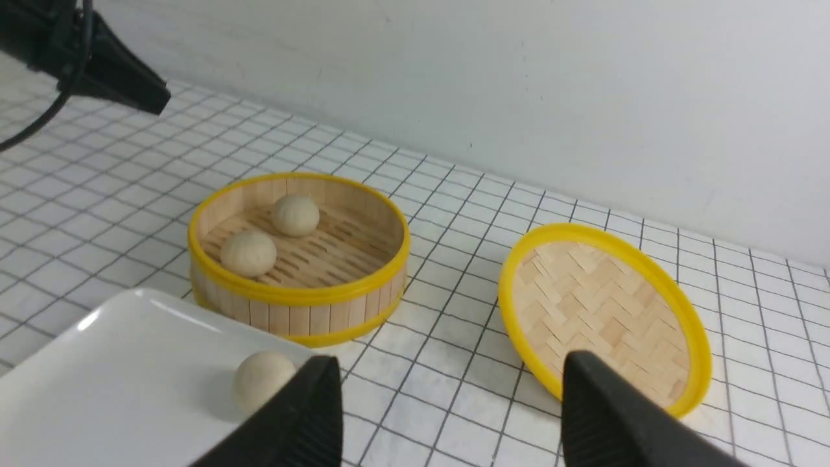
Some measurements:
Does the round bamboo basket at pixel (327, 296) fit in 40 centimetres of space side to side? Yes.
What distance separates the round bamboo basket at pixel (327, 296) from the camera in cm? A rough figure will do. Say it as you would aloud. Fifty-three centimetres.
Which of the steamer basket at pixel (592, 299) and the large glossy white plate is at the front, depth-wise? The large glossy white plate.
